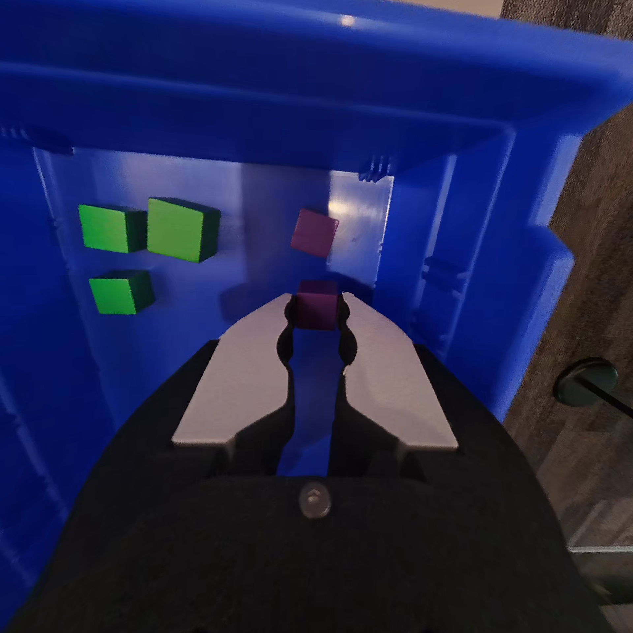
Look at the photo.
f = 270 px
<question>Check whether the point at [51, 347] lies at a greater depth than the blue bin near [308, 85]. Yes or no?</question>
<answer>yes</answer>
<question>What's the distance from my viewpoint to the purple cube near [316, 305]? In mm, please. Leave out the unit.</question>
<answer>128</answer>
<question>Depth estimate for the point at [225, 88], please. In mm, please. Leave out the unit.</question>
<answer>66</answer>
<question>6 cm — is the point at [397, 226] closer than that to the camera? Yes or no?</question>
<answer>no</answer>
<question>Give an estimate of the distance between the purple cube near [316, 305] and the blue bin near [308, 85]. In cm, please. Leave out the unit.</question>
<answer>8.2</answer>
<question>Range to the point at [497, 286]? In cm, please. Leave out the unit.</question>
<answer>7.7</answer>
